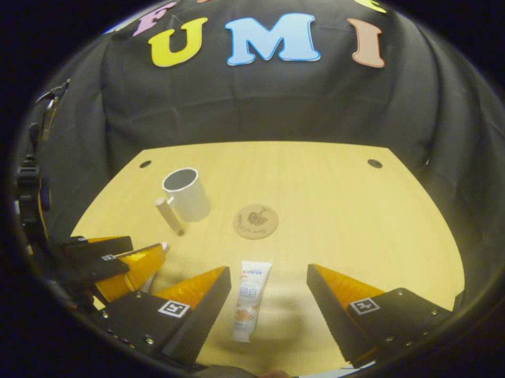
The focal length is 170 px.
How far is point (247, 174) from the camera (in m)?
0.478
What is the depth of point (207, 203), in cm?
35.5
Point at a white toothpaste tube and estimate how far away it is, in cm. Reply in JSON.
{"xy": [255, 269], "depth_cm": 24.7}
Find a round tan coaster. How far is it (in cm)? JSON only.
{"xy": [255, 219], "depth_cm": 34.7}
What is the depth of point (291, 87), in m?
0.518
